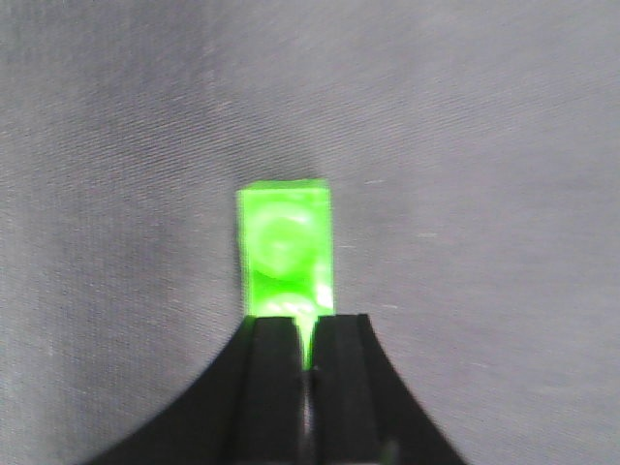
Question: Is the spot at pixel 57,343 farther from the camera than the translucent green block at 287,246, or is it the other way around?
Answer: the spot at pixel 57,343

Question: Can you tell how far the spot at pixel 607,152 is from the camera? Answer in cm.
Answer: roughly 19.0 cm

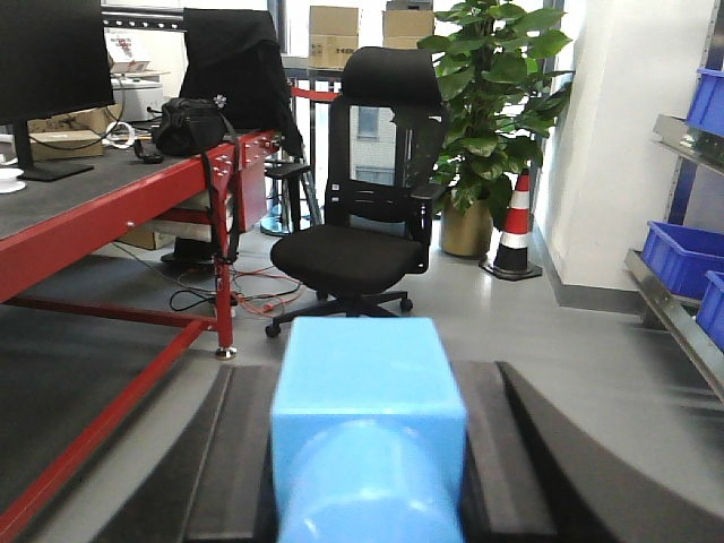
Question: Is the blue block at 368,391 farther from the camera than the grey floor at 589,363, or is it the other way around?
Answer: the grey floor

Question: Can you tell how far the potted plant at 499,101 is from the camera? Answer in cm.
Answer: roughly 260.6 cm

